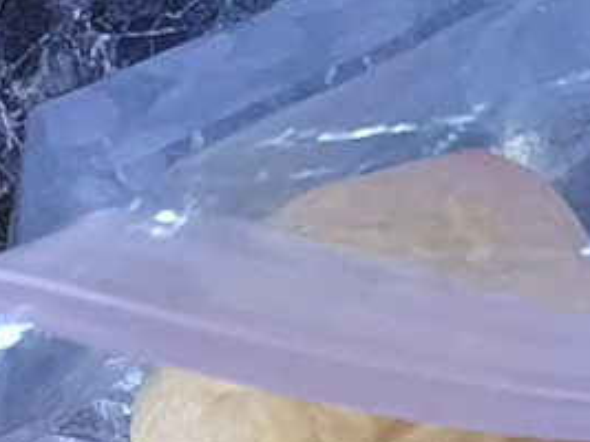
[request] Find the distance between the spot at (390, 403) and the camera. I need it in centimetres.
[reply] 7.4 cm
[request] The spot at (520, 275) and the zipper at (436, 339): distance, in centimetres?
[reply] 1.5 cm
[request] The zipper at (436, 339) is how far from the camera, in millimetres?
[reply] 77 mm
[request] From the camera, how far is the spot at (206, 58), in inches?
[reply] 16.7 in
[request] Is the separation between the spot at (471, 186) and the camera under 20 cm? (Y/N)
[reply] Y
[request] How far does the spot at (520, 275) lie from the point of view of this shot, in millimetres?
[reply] 85 mm
